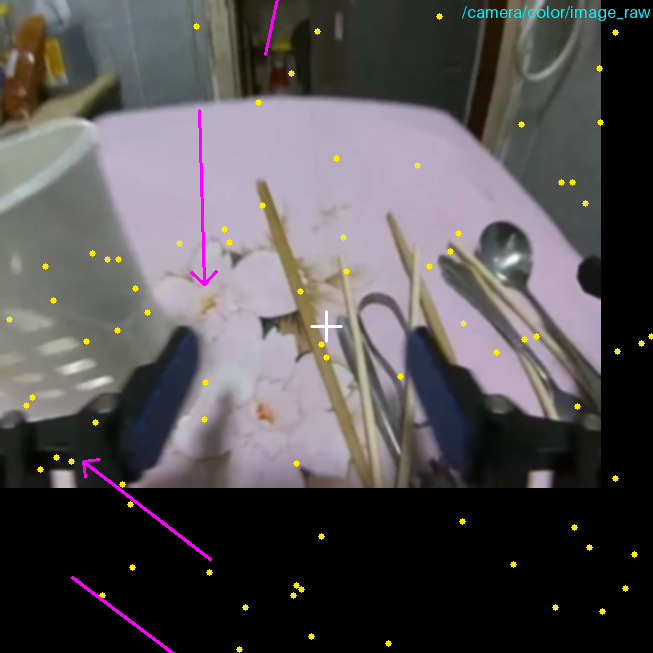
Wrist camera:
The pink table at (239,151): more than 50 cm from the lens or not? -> No.
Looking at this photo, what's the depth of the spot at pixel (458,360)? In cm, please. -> About 16.9 cm.
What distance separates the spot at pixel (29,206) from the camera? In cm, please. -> About 6.8 cm.
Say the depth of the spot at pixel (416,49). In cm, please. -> About 100.8 cm.
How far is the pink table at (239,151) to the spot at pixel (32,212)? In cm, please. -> About 25.8 cm.
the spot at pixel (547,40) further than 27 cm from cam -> Yes.
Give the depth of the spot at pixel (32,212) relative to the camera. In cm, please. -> About 7.0 cm.
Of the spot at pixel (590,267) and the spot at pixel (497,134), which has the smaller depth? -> The spot at pixel (590,267).
